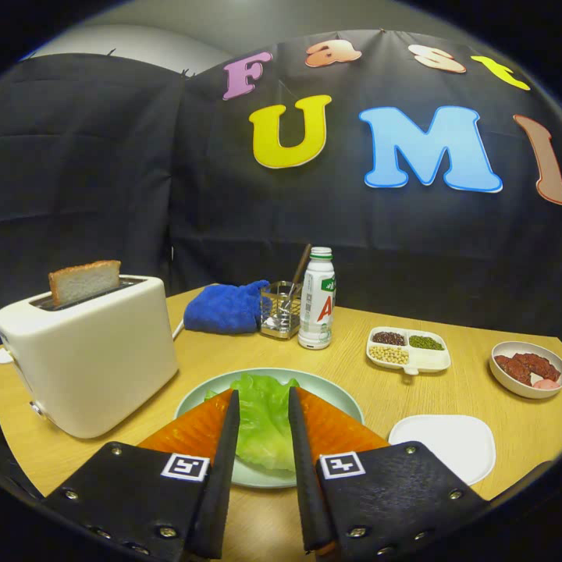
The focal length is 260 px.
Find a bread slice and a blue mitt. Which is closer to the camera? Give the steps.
Bread slice: pixel (77, 282), depth ≈ 24.0 cm
Blue mitt: pixel (223, 309), depth ≈ 52.1 cm
Depths: 24.0 < 52.1
Closer to the camera: bread slice
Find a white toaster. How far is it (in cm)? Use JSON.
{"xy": [88, 346], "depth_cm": 19.9}
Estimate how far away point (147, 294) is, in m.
0.286
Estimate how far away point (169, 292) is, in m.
1.138
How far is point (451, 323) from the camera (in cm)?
51.8
